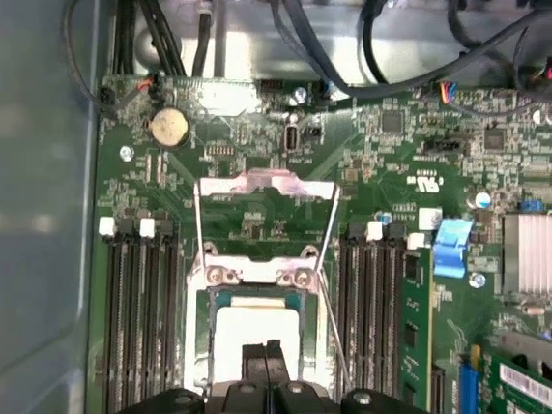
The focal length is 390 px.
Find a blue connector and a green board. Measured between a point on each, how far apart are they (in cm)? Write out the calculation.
Blue connector: at (451, 238), depth ~ 20.6 cm
Green board: at (402, 155), depth ~ 21.2 cm
Offset across the image ~ 5.2 cm
Depth offset = 21.2 - 20.6 = 0.6 cm
Straight-line distance = sqrt(offset across the image**2 + depth offset**2) = sqrt(5.2**2 + 0.6**2) = 5.2 cm
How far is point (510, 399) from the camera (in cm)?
17.4
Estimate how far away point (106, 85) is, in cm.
21.1
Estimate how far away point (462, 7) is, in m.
0.23
